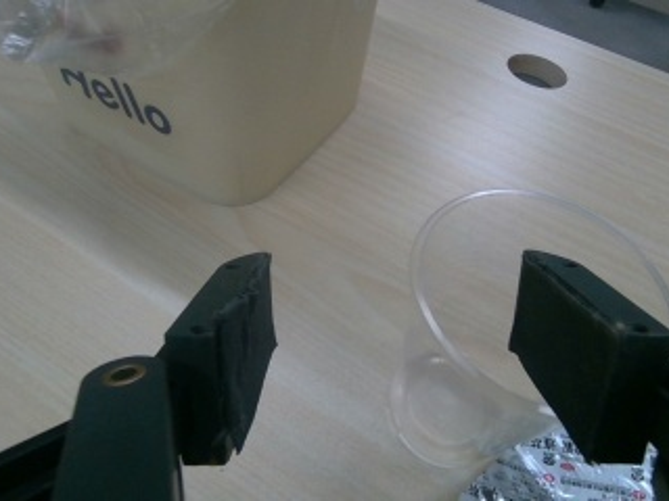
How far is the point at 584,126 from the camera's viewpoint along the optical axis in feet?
1.052

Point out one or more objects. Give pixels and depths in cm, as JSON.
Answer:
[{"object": "printed foil sachet", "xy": [563, 472], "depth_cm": 16.7}]

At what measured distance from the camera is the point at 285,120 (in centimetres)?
22.4

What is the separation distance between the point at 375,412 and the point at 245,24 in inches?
6.21

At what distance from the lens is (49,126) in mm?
268

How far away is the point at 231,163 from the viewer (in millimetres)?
219

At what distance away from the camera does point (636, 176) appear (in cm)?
29.3

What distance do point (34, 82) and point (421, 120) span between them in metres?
0.247

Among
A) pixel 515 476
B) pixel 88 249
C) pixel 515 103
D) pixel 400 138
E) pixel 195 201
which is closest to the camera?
pixel 515 476

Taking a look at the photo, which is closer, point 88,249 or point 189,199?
point 88,249

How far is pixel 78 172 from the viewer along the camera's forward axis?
0.819 ft

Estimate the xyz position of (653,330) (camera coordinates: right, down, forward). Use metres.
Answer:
(0.048, 0.012, 0.066)

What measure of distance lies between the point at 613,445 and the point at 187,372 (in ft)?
0.227

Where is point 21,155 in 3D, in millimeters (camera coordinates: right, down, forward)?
(-170, -52, 253)

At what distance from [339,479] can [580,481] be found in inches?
3.55

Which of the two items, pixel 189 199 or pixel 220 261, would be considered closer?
pixel 220 261

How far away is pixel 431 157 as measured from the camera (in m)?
0.284

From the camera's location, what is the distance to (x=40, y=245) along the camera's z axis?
221mm
